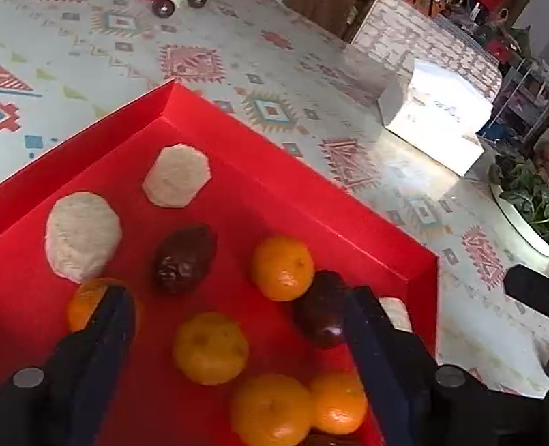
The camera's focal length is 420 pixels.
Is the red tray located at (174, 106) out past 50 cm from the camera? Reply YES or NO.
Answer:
NO
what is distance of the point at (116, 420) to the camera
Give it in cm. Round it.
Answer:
15
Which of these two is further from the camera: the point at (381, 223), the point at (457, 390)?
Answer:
point at (381, 223)
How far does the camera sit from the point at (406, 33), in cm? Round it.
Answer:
91
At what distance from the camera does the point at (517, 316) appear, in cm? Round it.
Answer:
38
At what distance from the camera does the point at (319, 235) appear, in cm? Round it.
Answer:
30
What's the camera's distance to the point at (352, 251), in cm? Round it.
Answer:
31
